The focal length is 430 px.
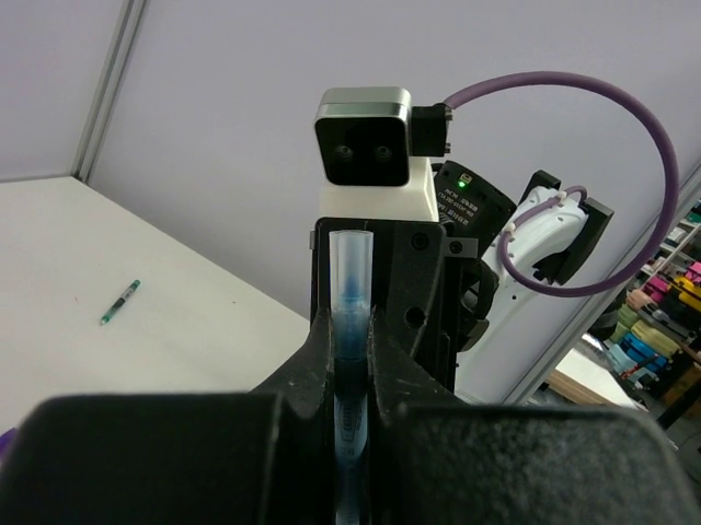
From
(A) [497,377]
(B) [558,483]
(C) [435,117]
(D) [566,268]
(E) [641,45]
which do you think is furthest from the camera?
(A) [497,377]

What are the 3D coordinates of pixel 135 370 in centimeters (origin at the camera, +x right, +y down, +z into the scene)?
(-27.3, 13.1, 52.6)

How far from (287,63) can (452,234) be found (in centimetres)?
65.1

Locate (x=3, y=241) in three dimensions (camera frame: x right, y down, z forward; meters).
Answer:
(-0.500, -0.032, 0.601)

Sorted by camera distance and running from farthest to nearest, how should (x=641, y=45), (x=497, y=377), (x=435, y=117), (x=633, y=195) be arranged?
(x=497, y=377), (x=633, y=195), (x=641, y=45), (x=435, y=117)

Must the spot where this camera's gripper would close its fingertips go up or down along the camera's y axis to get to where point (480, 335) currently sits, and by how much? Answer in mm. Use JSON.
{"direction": "down", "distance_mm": 39}

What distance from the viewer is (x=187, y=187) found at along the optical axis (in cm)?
88.3

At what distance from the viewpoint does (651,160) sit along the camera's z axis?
721 millimetres

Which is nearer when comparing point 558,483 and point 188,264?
point 558,483

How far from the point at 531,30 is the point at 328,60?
34.7cm

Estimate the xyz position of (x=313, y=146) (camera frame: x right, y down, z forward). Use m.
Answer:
(-0.081, -0.225, 0.816)

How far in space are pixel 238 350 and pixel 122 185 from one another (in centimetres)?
50.3

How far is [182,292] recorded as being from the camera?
71.4 centimetres

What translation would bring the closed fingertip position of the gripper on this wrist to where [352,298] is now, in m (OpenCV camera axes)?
(0.000, -0.008, -0.021)

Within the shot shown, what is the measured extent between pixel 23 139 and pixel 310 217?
0.516 metres

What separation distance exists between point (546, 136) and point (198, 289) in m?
0.660

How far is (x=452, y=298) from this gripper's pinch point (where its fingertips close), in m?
0.073

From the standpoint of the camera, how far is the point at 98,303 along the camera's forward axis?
590 mm

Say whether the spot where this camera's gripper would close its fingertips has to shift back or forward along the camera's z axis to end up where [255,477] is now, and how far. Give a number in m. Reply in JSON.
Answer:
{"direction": "back", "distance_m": 0.115}

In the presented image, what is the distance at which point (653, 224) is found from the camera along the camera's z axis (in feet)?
2.449

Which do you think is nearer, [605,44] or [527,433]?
[527,433]

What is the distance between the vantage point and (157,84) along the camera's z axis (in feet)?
2.737

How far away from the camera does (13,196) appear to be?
2.302 ft

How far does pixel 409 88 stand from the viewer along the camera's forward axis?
0.756 m

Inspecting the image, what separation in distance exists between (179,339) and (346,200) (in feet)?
1.619

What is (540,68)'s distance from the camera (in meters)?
0.712

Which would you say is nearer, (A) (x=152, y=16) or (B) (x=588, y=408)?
(B) (x=588, y=408)
